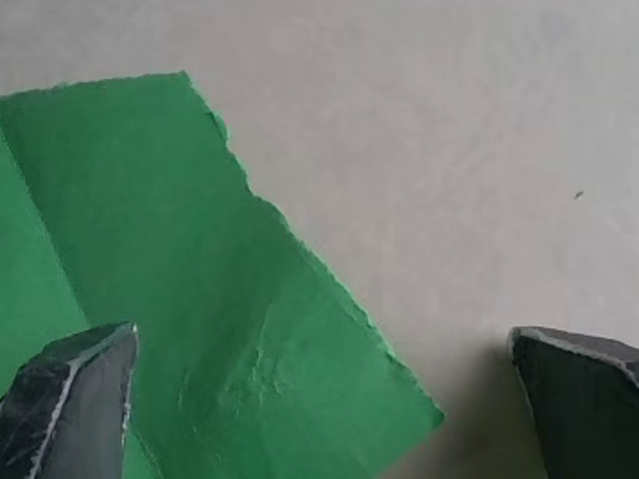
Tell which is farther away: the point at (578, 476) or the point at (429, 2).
point at (429, 2)
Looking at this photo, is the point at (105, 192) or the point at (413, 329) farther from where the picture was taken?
point at (105, 192)
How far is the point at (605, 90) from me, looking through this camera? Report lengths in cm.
13.3
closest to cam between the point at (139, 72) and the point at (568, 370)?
point at (568, 370)
